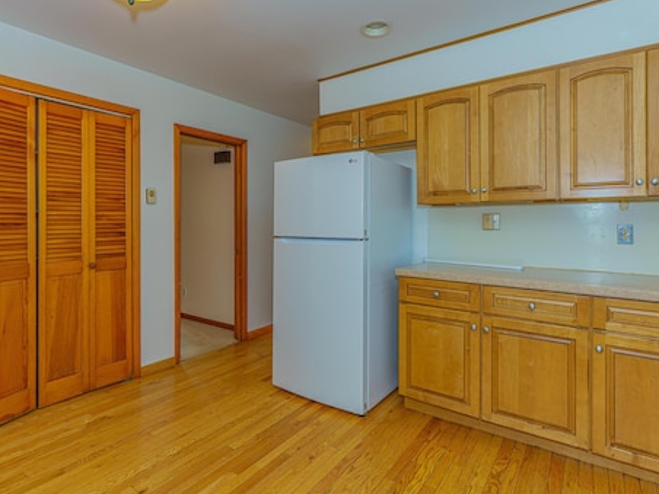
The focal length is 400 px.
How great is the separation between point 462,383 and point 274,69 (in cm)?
248

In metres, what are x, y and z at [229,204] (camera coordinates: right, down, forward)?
(-1.11, -0.48, 4.35)

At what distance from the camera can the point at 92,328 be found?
2752 millimetres

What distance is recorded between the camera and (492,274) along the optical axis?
231 centimetres

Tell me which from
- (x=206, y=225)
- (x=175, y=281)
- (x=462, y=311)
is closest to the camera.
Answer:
(x=462, y=311)

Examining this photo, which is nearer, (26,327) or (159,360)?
(26,327)

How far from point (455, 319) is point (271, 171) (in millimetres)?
2587

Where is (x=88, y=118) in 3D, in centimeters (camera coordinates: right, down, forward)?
(-166, -88, 262)

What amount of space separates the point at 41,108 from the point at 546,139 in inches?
119

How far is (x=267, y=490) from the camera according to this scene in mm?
1872

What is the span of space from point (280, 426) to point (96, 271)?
1.63 m

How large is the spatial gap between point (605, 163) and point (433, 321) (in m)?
1.23

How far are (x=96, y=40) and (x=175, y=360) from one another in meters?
2.44

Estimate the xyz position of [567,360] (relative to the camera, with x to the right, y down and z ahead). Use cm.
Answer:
(117, 55, 207)

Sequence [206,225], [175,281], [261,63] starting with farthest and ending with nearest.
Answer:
[206,225]
[175,281]
[261,63]

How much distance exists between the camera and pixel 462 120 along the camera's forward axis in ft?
8.09

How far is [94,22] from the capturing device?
2182 millimetres

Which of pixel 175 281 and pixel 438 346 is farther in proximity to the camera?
pixel 175 281

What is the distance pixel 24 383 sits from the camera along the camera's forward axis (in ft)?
7.99

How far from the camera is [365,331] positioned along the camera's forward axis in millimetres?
2527

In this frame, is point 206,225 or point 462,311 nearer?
point 462,311

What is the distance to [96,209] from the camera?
8.91 feet

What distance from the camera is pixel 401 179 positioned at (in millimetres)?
2844
